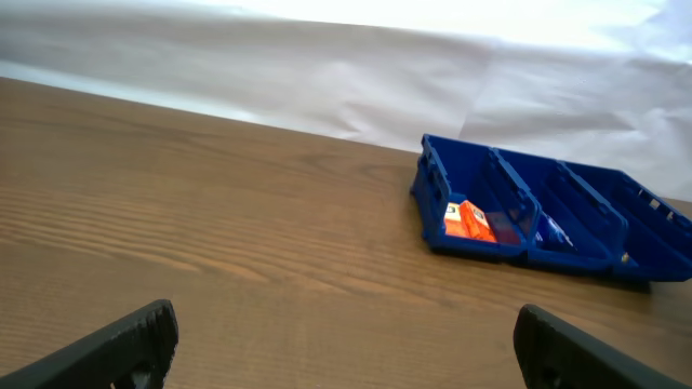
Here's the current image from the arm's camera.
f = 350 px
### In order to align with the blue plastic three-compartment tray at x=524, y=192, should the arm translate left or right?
Right, that's it.

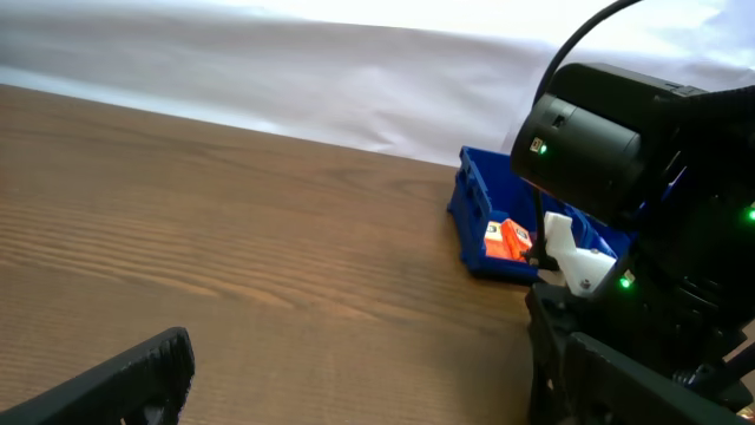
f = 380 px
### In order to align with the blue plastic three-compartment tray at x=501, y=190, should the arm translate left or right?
Right, that's it.

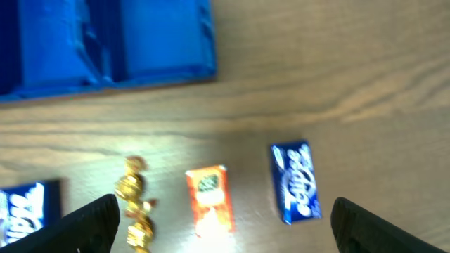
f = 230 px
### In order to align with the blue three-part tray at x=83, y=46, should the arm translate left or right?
Left, that's it.

